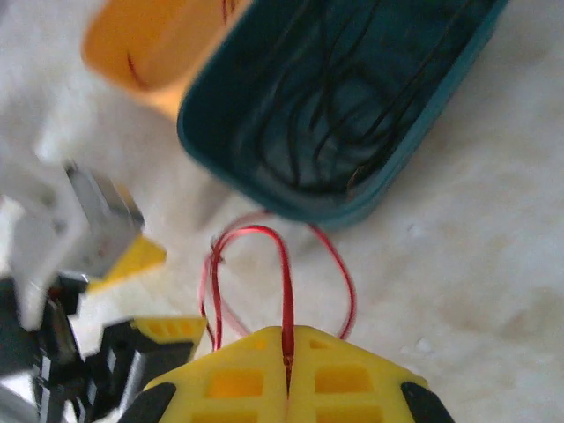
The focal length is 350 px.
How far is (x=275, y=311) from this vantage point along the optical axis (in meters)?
0.253

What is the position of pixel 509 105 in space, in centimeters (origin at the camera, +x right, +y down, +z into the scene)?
(15.9, -7.7, 23.9)

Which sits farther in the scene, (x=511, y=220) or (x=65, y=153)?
(x=65, y=153)

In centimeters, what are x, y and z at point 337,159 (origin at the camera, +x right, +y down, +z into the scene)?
(4.3, -4.4, 26.9)

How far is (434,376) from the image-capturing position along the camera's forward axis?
20.8cm

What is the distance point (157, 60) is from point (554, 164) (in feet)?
1.222

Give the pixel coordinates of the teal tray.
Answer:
[300, 210]

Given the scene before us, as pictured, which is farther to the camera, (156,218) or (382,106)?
(156,218)

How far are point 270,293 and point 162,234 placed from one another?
11.7 cm

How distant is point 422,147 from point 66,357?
254 millimetres

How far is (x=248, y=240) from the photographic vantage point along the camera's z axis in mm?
278

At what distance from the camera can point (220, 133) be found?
28.4cm

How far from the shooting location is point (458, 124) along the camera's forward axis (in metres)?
0.247

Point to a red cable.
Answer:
(285,291)

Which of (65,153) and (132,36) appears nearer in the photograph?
(132,36)

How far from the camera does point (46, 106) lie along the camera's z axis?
0.430m

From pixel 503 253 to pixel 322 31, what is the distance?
232 millimetres

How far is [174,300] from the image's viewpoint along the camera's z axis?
28.5 centimetres

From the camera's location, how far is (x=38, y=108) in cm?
43.4
